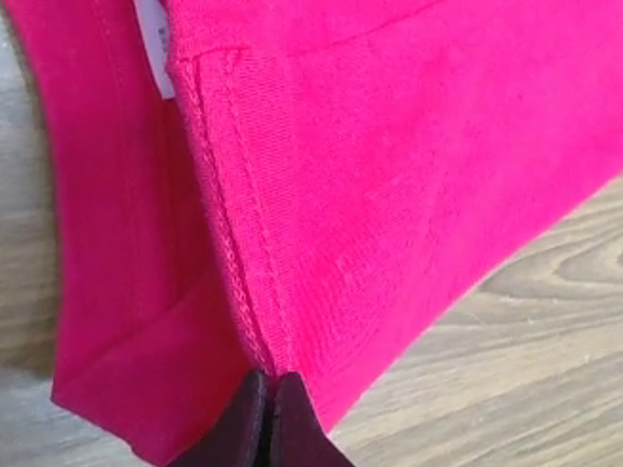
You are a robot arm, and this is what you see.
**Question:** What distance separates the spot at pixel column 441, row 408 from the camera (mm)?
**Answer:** 267

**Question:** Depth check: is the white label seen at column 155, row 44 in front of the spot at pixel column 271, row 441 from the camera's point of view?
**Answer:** no

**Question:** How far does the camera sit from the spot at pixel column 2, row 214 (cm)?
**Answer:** 17.0

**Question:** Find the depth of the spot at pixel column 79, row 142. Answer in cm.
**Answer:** 17.6

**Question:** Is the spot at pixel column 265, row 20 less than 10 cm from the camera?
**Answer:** no

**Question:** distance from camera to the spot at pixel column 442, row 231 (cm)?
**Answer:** 24.0

